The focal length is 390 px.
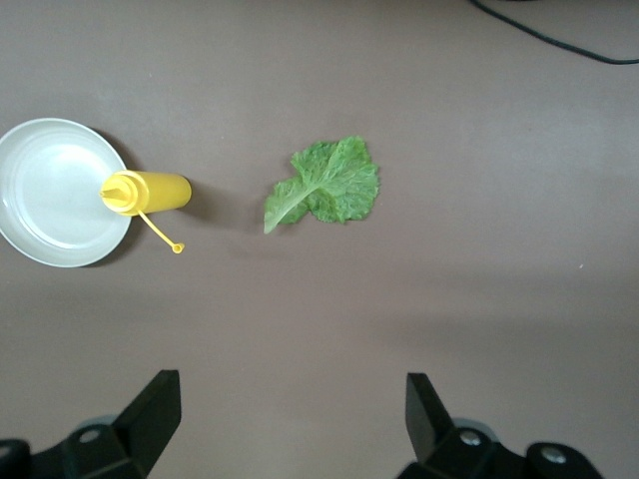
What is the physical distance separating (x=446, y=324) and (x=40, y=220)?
59.6 centimetres

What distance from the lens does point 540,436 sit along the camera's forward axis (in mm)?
589

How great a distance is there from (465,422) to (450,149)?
0.407 metres

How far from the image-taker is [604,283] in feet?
1.804

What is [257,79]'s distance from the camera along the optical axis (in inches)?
20.07

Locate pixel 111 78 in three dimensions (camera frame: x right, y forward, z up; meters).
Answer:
(-0.281, 0.511, 0.218)

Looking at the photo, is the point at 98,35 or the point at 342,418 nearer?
the point at 98,35

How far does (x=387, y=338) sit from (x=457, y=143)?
0.961 ft

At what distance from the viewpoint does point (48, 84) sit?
513 millimetres

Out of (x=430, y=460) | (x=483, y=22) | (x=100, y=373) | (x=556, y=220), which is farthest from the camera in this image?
(x=100, y=373)

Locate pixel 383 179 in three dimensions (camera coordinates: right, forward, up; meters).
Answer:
(0.085, 0.530, 0.085)

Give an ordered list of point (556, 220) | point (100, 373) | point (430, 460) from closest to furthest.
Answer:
point (430, 460) → point (556, 220) → point (100, 373)

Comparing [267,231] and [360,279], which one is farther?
[360,279]

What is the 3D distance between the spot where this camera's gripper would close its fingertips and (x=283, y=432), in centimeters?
49.2

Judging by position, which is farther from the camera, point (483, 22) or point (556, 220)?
point (556, 220)

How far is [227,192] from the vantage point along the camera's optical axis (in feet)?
1.754

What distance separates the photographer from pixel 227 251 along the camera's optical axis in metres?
0.548

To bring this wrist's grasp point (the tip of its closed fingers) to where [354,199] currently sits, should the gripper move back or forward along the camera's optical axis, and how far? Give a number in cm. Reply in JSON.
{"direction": "forward", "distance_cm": 35.8}

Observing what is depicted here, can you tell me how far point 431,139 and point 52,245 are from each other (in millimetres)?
546

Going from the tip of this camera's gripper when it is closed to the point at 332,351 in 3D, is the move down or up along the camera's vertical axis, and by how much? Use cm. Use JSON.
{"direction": "down", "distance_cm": 10.4}

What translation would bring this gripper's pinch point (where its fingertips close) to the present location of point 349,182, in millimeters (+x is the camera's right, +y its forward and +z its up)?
(48, 353, 139)

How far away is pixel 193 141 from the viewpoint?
524mm

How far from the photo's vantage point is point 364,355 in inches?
22.46

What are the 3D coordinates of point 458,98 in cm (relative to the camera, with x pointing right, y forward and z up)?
(18.2, 51.2, 19.0)

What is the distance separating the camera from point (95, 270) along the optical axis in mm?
554

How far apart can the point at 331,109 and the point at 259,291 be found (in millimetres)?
273

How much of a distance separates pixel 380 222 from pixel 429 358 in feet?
0.713
